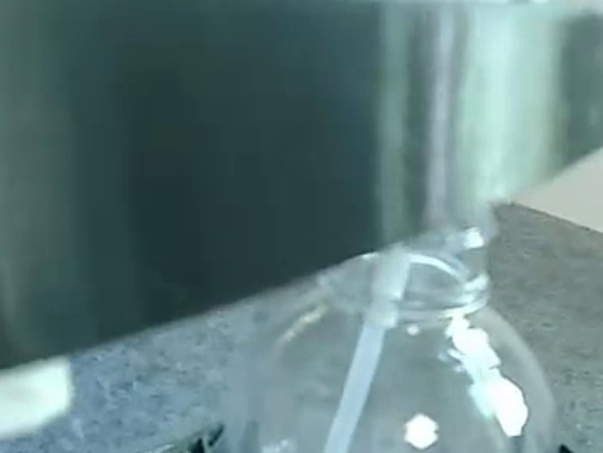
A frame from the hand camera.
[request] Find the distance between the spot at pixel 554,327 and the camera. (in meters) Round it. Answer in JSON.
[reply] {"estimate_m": 0.36}
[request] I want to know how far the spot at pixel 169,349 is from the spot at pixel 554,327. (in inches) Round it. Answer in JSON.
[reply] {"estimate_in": 7}
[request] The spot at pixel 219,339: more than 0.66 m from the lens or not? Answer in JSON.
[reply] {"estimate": false}
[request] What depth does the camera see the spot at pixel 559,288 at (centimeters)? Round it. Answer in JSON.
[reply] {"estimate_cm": 39}
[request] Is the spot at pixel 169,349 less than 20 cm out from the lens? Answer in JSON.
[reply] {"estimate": false}
